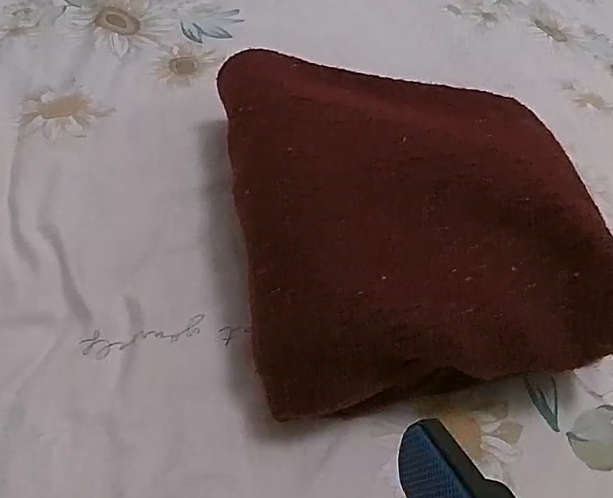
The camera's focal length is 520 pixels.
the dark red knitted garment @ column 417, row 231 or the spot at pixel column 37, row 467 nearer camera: the spot at pixel column 37, row 467
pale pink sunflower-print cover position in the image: column 1, row 172
